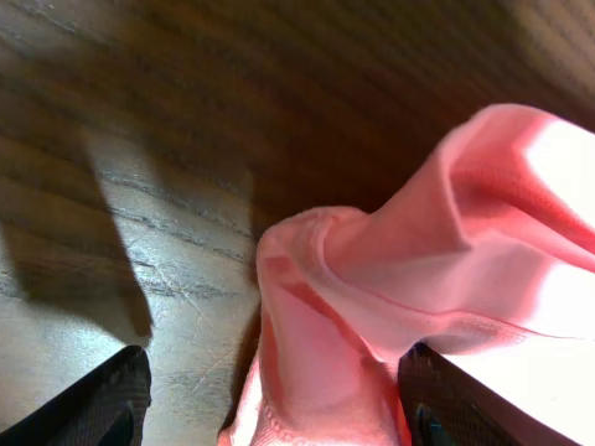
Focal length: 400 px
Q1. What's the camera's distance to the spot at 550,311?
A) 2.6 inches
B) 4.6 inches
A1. B) 4.6 inches

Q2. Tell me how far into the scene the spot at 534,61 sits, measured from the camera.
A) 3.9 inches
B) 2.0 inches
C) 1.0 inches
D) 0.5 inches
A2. A) 3.9 inches

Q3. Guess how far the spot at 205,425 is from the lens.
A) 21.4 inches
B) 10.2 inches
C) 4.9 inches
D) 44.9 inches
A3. C) 4.9 inches

